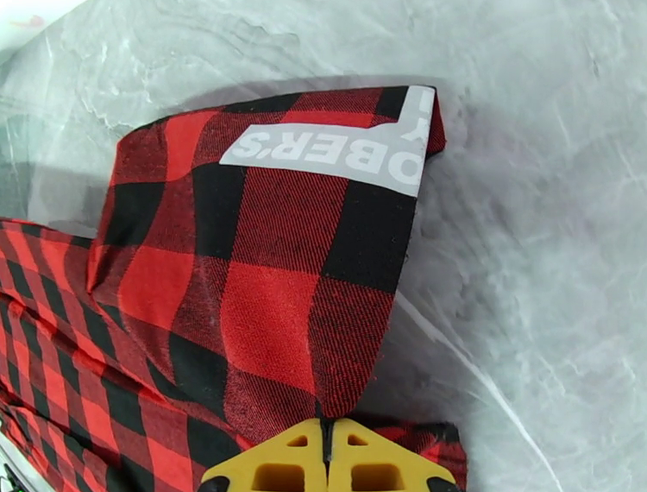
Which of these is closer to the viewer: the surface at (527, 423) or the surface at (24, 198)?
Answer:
The surface at (527, 423).
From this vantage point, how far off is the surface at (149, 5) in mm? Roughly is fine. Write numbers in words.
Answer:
Two hundred eighteen millimetres.
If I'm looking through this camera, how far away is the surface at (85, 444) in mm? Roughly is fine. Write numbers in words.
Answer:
Two hundred thirty-seven millimetres.
